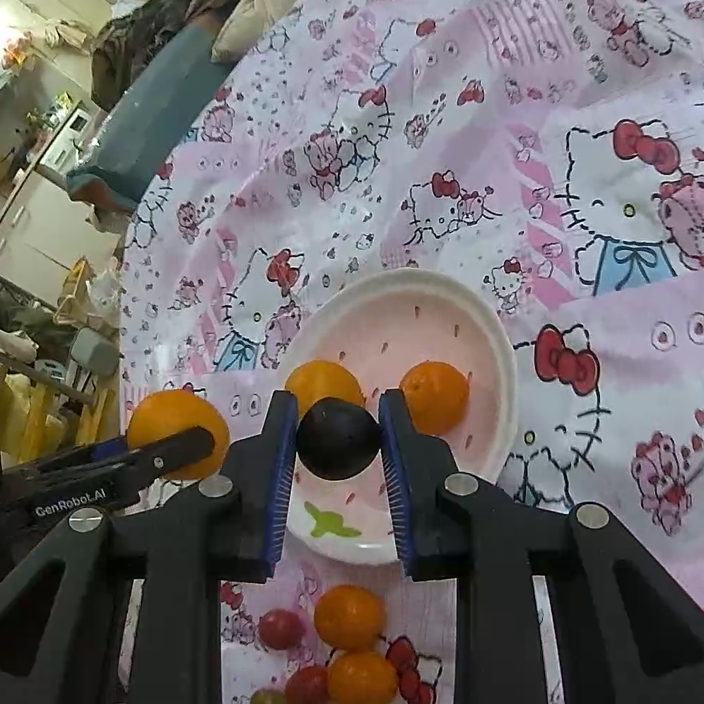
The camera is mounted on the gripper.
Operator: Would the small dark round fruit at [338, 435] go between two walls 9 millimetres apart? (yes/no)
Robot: no
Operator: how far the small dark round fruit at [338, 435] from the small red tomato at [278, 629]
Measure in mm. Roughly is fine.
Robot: roughly 227 millimetres
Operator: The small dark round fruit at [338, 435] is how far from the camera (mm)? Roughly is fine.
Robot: roughly 109 millimetres
